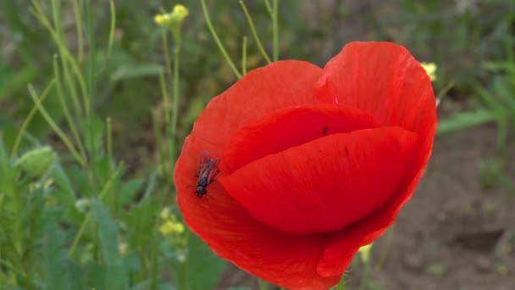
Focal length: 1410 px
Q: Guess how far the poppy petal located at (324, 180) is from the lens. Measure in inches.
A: 12.5 inches
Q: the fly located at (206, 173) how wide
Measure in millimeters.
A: 4 millimeters
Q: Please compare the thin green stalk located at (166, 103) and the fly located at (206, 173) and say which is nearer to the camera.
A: The fly
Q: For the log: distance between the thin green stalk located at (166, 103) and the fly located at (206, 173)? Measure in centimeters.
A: 7.9 centimeters
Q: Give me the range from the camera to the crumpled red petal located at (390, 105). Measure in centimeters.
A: 33.7 centimeters
